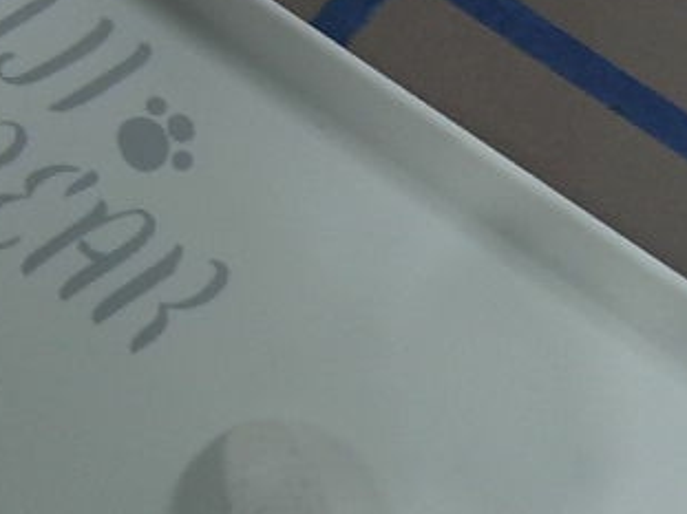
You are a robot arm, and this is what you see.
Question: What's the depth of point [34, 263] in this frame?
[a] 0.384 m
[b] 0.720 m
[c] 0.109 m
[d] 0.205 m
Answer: [d] 0.205 m

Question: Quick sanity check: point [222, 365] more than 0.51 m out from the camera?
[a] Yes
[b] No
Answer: [b] No

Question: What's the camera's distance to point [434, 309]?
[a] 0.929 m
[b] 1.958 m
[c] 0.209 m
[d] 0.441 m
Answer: [c] 0.209 m

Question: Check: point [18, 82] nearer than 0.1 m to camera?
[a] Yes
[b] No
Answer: [b] No

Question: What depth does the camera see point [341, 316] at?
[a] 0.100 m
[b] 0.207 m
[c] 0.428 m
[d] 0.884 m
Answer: [b] 0.207 m

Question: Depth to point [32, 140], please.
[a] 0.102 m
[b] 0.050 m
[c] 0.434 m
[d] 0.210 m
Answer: [d] 0.210 m

